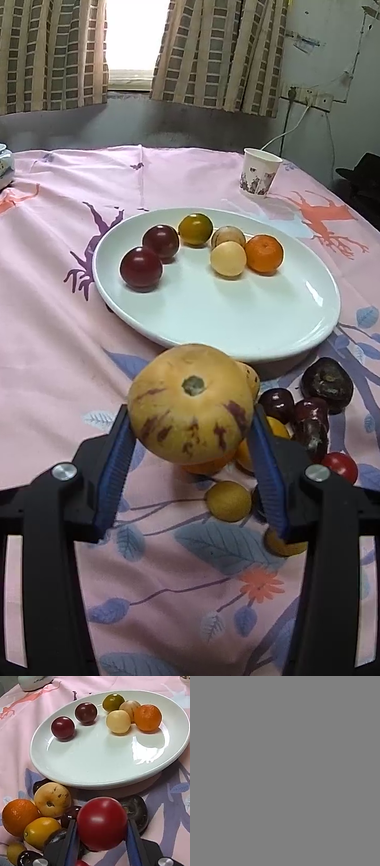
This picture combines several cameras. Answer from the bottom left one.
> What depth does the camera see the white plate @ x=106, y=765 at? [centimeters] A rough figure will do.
Looks like 28 cm.
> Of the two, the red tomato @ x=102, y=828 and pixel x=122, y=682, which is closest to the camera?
The red tomato @ x=102, y=828 is nearer.
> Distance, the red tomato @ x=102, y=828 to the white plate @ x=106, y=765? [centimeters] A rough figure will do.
roughly 18 cm
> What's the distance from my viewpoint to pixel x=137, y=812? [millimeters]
Approximately 196 mm.
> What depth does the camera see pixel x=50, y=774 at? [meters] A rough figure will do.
Depth: 0.25 m.
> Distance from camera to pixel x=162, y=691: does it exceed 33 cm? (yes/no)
Yes.
